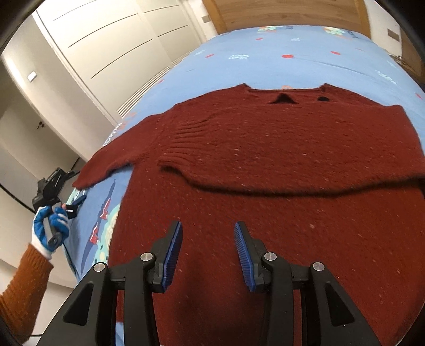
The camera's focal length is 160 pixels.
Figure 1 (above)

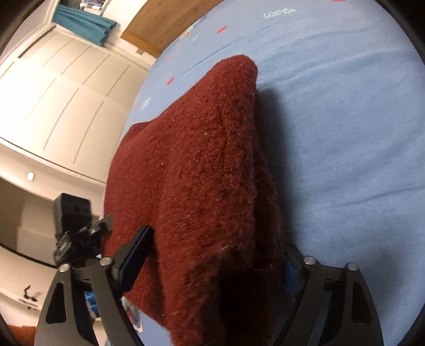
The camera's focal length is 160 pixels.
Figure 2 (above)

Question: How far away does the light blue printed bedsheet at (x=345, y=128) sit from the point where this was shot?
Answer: 0.089 m

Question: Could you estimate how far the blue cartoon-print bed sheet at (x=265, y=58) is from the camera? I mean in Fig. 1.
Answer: 0.401 m

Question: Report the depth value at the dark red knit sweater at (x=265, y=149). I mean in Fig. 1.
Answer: 0.199 m

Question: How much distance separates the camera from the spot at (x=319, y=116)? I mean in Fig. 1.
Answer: 0.187 m

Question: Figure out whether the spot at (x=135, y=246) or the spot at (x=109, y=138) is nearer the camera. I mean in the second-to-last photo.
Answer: the spot at (x=135, y=246)

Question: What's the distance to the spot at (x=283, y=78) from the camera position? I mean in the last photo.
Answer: 0.145 m

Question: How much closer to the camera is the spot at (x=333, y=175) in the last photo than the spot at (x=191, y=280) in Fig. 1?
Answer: 0.066 m

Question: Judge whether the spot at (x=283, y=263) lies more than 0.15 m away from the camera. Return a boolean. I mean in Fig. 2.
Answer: false

